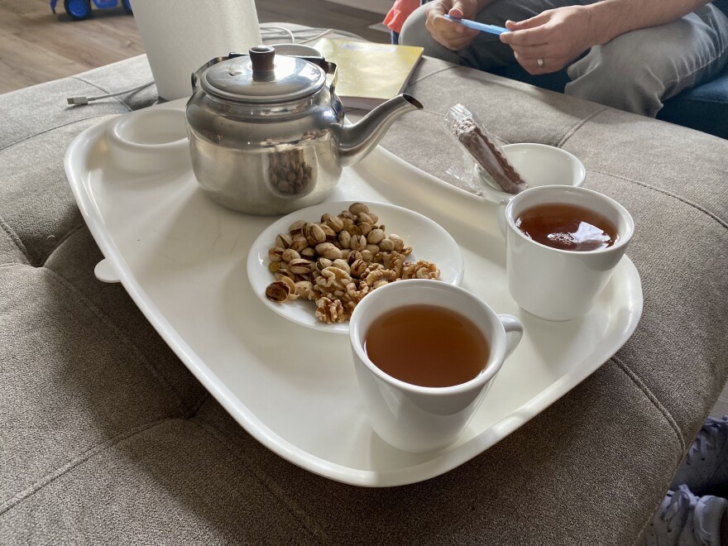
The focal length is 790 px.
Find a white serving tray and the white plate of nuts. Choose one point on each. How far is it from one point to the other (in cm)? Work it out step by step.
White serving tray: at (297, 357), depth ≈ 61.3 cm
White plate of nuts: at (345, 259), depth ≈ 68.5 cm
Gap in the image plane ≈ 8.6 cm
Depth gap = 68.5 − 61.3 = 7.2 cm
Total distance = √(gap in the image plane² + depth gap²) = √(8.6² + 7.2²) = 11.2 cm
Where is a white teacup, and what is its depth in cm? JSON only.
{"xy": [417, 402], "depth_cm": 49.5}
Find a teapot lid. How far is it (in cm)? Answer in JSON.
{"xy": [263, 77], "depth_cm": 69.5}
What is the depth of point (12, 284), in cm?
68.6
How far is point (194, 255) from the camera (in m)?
0.71
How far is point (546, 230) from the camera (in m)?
0.62
